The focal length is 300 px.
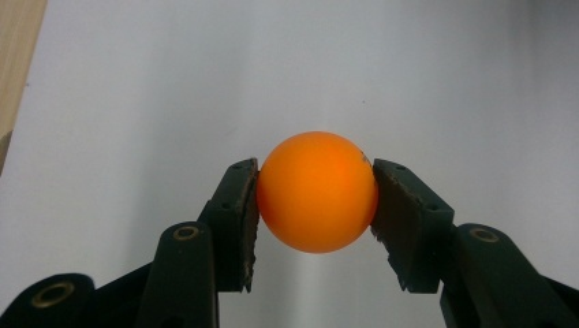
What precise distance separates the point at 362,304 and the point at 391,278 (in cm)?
2.2

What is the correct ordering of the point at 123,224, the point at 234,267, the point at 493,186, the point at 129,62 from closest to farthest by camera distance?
the point at 234,267
the point at 493,186
the point at 123,224
the point at 129,62

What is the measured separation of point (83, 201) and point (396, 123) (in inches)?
8.62

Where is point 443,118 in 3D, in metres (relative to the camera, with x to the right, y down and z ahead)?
(0.097, -0.029, 0.187)

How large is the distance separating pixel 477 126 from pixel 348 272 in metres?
0.120

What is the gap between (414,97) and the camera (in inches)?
7.56

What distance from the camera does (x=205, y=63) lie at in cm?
21.6

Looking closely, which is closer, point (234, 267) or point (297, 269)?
point (234, 267)

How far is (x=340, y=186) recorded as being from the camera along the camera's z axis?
2.99 inches

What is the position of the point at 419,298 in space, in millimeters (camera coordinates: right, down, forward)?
(74, 77, 168)

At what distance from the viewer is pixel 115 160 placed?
209 mm

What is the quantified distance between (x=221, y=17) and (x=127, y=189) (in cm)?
14.3

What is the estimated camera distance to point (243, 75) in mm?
210

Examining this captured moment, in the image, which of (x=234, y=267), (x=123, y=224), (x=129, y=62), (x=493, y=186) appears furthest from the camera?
(x=129, y=62)

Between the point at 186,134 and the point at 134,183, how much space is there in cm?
4.9

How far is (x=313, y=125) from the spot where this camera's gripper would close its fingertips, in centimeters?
8.9

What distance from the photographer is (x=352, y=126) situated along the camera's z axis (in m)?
0.193

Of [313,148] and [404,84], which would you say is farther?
[404,84]

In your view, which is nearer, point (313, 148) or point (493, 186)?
point (313, 148)

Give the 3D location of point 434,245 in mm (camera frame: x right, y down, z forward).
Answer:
(33, 18, 67)

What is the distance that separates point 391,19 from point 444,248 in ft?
0.611

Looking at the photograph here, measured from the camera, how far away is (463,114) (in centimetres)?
18.6

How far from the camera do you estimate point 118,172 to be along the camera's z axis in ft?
0.677

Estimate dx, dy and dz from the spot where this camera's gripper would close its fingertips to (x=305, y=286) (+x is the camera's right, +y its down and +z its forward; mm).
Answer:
(0, 65, 63)

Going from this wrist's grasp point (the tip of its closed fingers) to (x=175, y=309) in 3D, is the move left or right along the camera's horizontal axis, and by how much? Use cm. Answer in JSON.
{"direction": "left", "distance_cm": 2.8}

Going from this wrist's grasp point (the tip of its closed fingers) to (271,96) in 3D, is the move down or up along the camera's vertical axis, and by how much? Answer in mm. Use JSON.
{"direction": "up", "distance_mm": 54}

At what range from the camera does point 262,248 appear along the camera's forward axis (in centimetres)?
18.4
